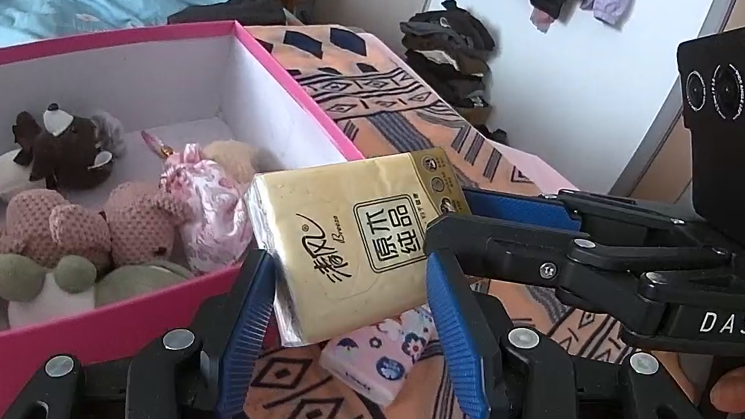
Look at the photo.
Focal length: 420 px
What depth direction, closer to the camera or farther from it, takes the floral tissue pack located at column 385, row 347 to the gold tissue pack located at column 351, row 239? closer
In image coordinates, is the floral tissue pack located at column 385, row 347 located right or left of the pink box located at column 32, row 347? right
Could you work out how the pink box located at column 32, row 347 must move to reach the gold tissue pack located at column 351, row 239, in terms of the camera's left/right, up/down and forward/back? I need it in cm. right: 12.3 centimeters, up: 4.9 centimeters and forward: 1.0 centimeters
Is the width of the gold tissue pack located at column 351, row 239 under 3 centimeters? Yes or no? no
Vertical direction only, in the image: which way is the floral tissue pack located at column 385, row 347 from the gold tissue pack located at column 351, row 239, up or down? down
